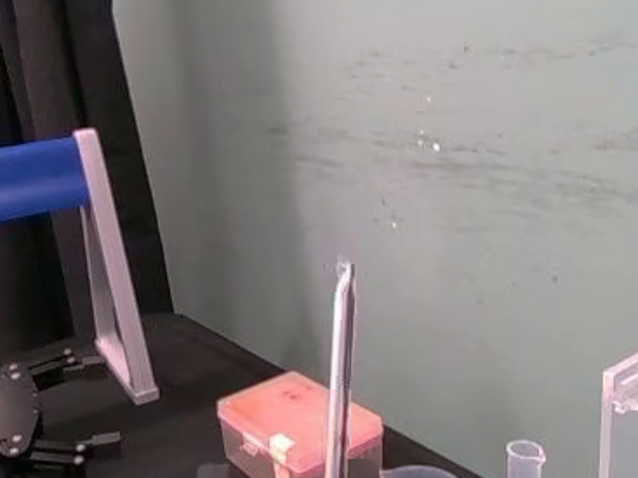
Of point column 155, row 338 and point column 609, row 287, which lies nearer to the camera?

Point column 609, row 287

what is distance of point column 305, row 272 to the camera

115.6 cm

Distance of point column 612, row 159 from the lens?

68.2 cm

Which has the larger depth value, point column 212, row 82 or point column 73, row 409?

Point column 212, row 82

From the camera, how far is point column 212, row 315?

148.5 cm

